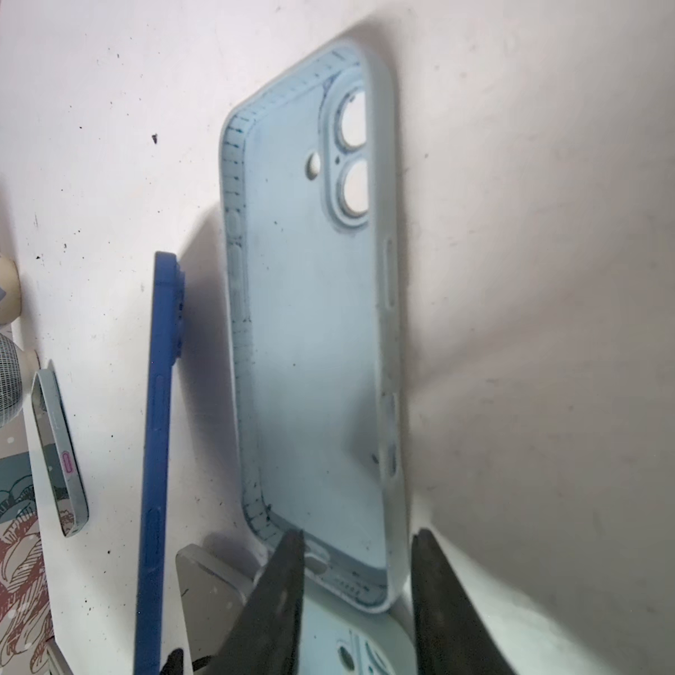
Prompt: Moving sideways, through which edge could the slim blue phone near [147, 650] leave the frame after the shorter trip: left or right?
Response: left

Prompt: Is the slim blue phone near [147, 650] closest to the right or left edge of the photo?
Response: left

